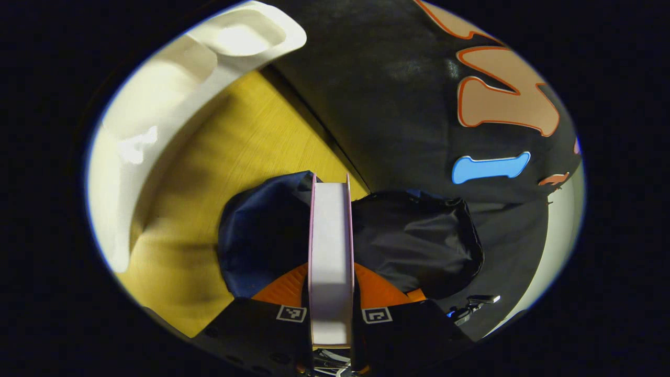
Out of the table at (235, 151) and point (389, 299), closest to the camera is point (389, 299).
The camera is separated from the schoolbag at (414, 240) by 21 cm.
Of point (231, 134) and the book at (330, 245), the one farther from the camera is point (231, 134).
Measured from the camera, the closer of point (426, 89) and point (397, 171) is point (426, 89).
